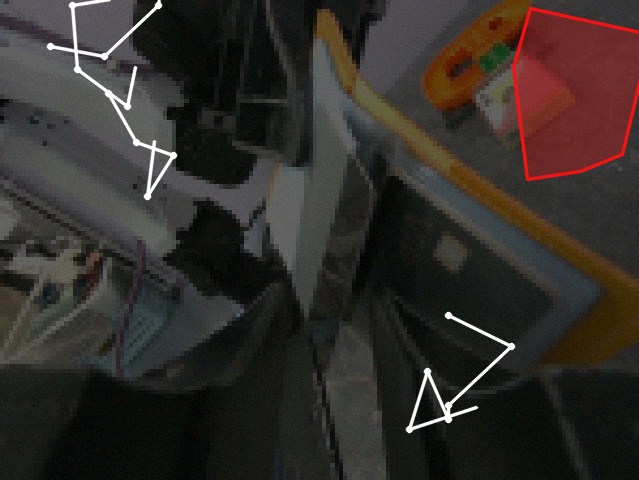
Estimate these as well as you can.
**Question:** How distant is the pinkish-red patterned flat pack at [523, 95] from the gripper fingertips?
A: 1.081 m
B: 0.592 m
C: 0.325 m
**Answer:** C: 0.325 m

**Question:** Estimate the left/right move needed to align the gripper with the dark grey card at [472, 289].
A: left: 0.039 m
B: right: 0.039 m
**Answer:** B: right: 0.039 m

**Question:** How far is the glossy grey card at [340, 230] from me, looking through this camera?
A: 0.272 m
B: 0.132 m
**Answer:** B: 0.132 m

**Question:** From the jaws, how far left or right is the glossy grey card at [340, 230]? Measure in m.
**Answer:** Right: 0.004 m.

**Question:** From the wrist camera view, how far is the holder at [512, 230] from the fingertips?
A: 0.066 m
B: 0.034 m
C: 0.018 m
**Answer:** A: 0.066 m

